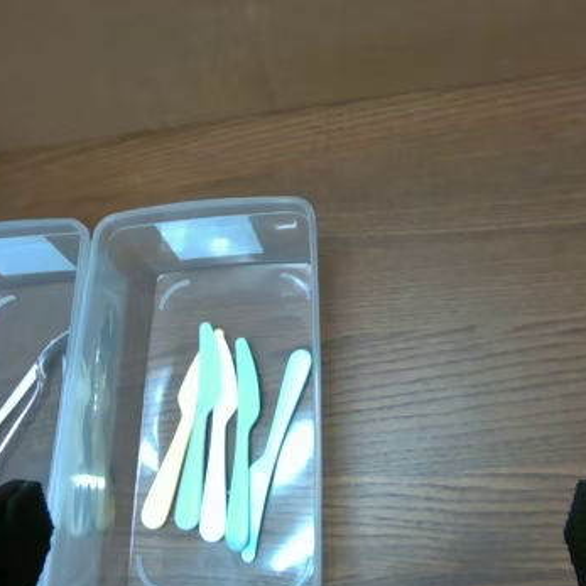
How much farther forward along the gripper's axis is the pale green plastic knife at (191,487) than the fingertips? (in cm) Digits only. 27.6
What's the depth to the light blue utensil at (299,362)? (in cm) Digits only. 47.6
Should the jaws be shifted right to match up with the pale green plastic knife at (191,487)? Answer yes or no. No
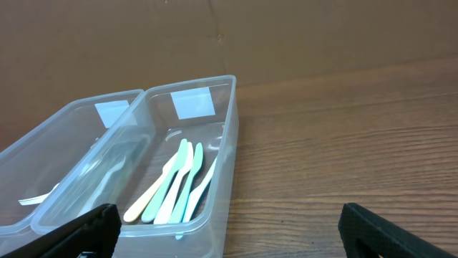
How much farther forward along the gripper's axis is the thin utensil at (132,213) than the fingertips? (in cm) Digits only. 17.9
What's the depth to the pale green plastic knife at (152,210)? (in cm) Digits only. 32.9
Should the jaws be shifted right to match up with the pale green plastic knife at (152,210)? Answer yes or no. No
